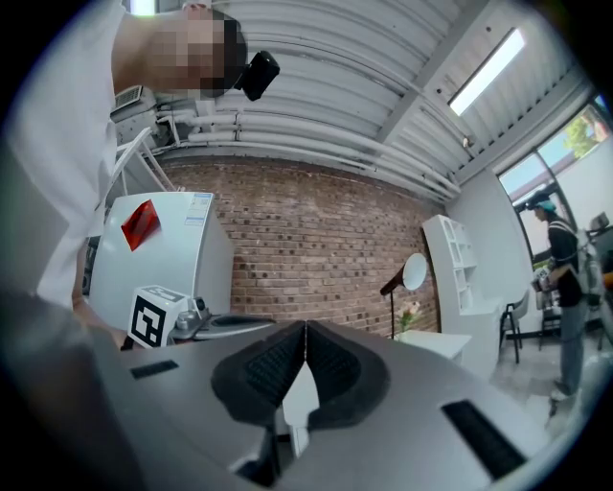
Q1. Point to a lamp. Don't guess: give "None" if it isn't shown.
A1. column 395, row 280

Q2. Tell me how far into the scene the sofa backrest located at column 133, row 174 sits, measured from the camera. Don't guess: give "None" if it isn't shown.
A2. None

